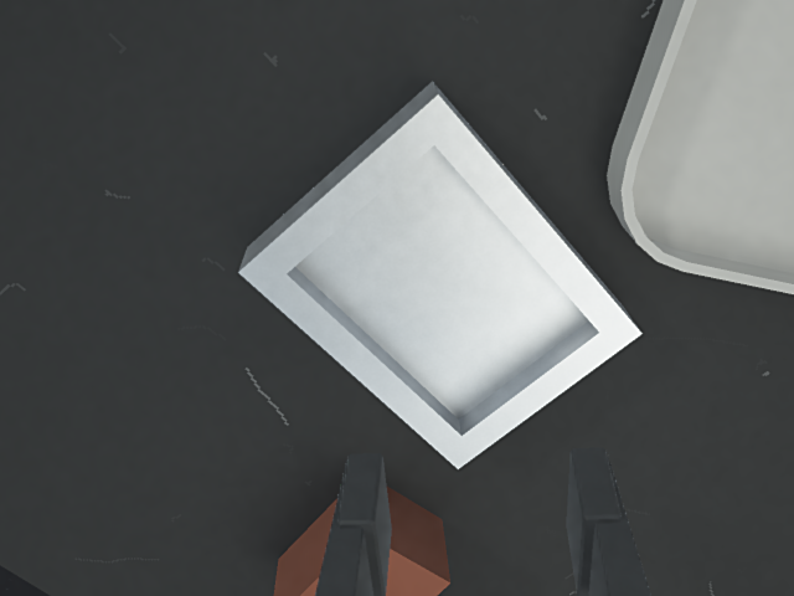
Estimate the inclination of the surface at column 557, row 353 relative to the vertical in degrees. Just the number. 2
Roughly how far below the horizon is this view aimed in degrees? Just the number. 64
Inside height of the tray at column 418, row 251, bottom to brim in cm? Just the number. 0.8
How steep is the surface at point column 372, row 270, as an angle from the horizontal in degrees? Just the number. 0
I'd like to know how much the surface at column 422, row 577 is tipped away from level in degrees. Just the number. 0
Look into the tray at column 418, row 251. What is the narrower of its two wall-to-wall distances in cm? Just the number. 4.8
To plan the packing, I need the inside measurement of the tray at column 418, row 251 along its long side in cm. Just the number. 6.7
